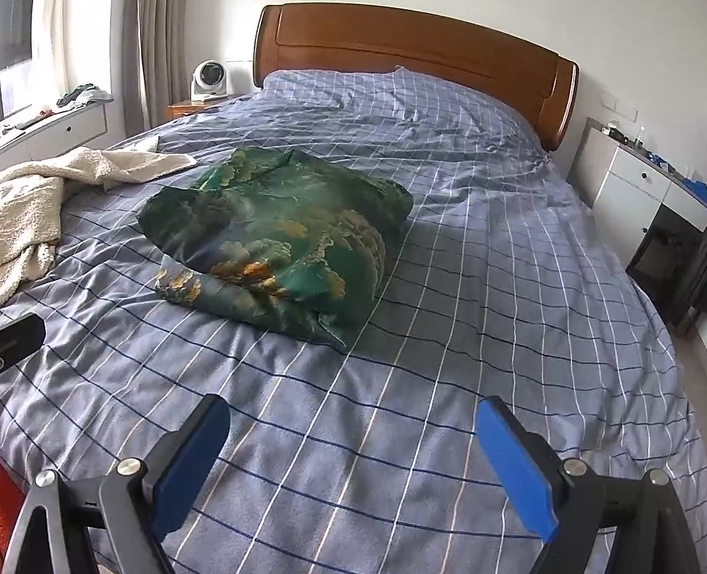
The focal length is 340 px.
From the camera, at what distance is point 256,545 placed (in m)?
0.179

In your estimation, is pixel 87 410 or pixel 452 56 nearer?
pixel 87 410

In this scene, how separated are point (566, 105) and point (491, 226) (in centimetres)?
144.5

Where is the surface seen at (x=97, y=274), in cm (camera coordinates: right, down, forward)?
(-37.1, -2.3, 38.3)

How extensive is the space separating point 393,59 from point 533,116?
813mm

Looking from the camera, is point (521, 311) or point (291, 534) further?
point (521, 311)

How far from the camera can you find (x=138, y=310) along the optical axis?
0.354 metres

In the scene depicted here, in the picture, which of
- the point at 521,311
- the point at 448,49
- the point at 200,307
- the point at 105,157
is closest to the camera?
the point at 200,307

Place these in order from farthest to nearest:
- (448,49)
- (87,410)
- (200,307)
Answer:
1. (448,49)
2. (200,307)
3. (87,410)

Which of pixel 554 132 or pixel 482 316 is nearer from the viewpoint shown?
pixel 482 316

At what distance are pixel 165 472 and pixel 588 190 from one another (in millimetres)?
1973

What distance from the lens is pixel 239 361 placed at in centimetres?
32.0

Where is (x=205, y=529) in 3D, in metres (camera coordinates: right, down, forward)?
(-0.109, 0.177, 0.180)

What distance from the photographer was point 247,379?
30.3 cm

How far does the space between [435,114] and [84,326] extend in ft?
4.735

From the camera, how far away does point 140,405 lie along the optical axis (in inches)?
10.23

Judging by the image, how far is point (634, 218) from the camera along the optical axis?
1.279 metres

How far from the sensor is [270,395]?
0.292m

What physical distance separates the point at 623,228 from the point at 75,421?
82.30 inches

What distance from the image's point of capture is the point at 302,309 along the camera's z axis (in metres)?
0.329

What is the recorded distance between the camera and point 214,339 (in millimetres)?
338

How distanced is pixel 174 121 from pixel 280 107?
17.96 inches

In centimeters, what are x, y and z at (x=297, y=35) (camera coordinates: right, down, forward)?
(-31.7, -145.9, 151.4)
